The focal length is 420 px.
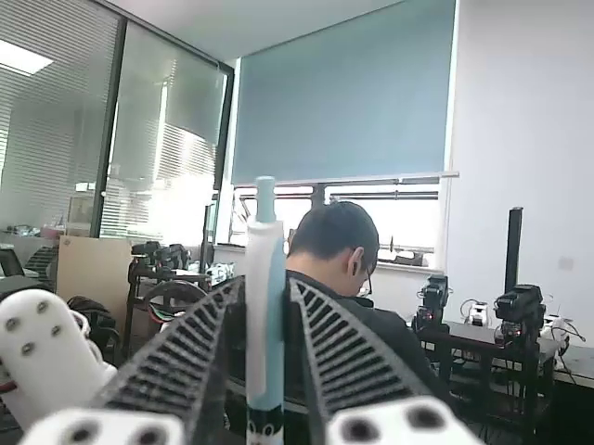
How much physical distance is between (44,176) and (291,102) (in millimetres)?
1846

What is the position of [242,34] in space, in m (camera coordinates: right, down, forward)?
(-0.399, -1.472, 3.356)

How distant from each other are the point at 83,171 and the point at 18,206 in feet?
1.53

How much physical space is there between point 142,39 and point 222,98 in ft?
2.66

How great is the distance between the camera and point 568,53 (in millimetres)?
2148

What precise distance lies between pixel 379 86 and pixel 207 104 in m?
1.60

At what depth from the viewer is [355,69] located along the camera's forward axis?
2.99 metres

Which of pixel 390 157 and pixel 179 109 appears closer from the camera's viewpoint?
pixel 390 157

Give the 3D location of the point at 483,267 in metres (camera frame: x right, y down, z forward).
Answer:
(1.053, 0.267, 2.333)

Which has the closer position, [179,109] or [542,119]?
[542,119]

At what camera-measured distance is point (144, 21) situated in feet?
10.80

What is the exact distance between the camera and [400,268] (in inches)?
105.78

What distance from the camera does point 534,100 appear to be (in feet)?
7.34

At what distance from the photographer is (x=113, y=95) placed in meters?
3.12

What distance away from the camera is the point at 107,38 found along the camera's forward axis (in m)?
3.06

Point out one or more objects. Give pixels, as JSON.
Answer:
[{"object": "white pen", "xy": [265, 306]}]

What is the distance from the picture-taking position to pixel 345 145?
9.775ft
